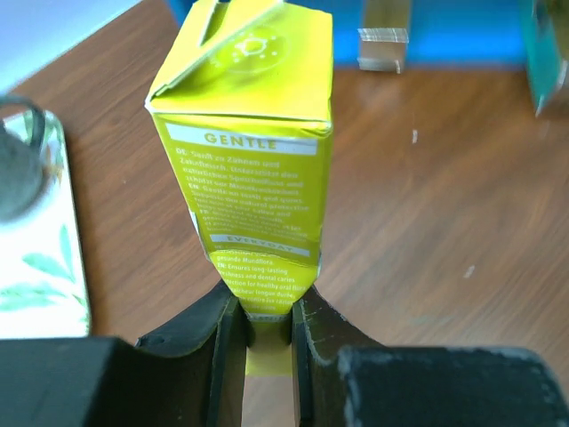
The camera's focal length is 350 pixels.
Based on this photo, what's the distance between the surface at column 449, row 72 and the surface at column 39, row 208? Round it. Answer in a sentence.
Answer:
I get 0.46m.
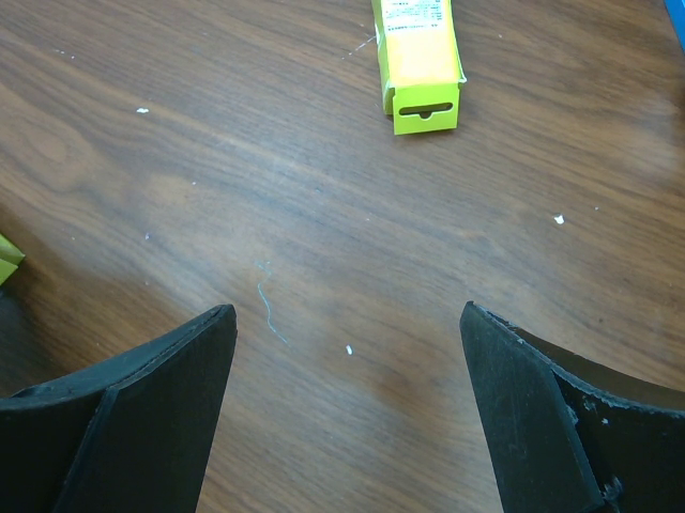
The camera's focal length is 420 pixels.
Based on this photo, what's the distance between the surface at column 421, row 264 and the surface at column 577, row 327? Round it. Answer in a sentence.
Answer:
I get 0.09m.
